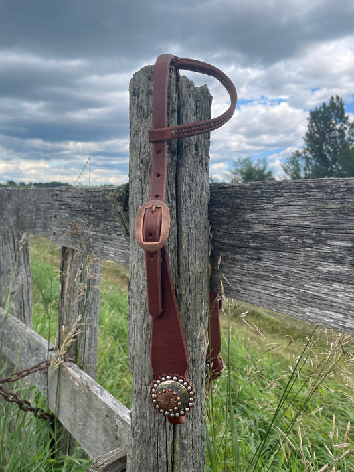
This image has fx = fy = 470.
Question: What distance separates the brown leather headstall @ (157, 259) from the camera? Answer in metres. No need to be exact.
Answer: Somewhere near 0.52 m.

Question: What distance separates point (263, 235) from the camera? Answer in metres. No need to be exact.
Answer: Somewhere near 0.53 m.

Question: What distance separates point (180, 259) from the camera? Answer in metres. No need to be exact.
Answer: Somewhere near 0.56 m.

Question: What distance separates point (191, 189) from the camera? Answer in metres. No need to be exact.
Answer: Somewhere near 0.56 m.

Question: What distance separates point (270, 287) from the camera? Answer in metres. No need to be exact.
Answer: Somewhere near 0.52 m.

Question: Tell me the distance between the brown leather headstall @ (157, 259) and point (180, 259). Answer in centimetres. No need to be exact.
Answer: 5 cm

